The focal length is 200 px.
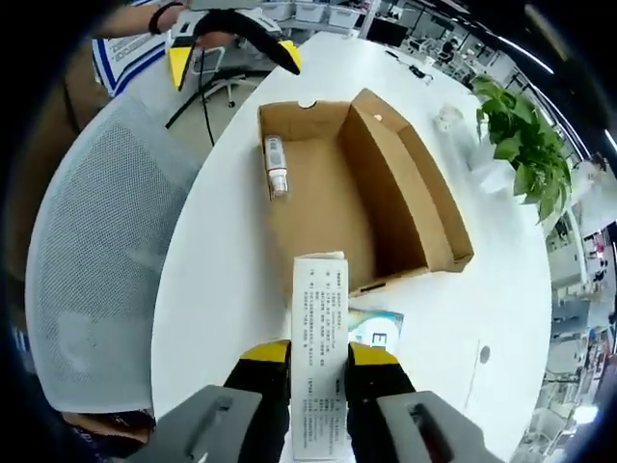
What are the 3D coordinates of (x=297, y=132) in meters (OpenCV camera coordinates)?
(-0.038, -0.202, 0.313)

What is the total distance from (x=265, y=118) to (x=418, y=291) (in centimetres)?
36.4

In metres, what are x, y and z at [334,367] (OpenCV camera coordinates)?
(0.007, 0.054, 0.082)

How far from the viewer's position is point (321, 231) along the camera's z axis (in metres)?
0.285

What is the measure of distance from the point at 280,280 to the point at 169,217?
0.223 meters

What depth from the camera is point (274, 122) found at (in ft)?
0.914

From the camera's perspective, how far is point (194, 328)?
21.9 cm

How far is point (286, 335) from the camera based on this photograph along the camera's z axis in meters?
0.240

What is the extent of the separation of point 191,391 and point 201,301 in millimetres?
136

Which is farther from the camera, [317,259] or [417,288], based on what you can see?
[417,288]

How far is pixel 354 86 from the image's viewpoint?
449 mm

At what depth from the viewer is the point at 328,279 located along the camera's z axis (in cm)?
10.0

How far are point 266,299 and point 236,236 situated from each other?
0.096m

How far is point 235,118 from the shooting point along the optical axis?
339 mm

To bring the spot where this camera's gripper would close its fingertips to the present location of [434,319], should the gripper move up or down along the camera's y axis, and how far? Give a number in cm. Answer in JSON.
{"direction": "down", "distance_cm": 6.0}

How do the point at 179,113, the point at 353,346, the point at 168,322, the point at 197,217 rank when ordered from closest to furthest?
the point at 353,346 → the point at 168,322 → the point at 197,217 → the point at 179,113

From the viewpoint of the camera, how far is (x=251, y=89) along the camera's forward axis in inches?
58.09

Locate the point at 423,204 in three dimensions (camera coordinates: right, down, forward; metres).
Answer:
(0.159, -0.068, 0.276)

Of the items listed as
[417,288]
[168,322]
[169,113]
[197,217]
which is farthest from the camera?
[169,113]

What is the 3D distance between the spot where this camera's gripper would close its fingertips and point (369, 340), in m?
0.087

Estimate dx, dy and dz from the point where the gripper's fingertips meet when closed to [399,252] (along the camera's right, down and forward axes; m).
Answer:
(0.093, -0.050, 0.122)

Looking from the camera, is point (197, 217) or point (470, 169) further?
point (470, 169)

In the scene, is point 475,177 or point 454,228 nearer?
point 454,228

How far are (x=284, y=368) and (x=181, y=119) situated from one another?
83.93 inches

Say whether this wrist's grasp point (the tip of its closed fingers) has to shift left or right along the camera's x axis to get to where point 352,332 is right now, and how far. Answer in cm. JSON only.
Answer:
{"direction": "right", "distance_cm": 2.3}

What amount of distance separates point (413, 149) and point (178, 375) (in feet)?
1.831

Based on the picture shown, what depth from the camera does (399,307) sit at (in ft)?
0.903
